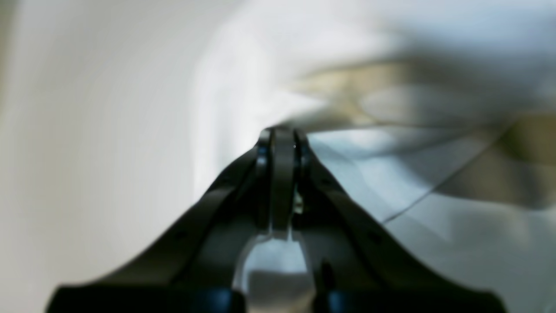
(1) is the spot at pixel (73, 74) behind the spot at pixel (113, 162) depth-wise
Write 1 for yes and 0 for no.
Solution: 1
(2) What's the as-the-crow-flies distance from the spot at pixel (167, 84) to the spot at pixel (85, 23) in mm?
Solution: 111 mm
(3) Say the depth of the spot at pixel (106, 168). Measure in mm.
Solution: 145 mm
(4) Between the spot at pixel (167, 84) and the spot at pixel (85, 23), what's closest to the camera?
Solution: the spot at pixel (167, 84)
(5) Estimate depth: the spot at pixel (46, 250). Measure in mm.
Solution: 137 mm
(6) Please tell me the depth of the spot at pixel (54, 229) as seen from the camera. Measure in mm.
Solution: 140 mm
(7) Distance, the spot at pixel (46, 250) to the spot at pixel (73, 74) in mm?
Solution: 124 mm
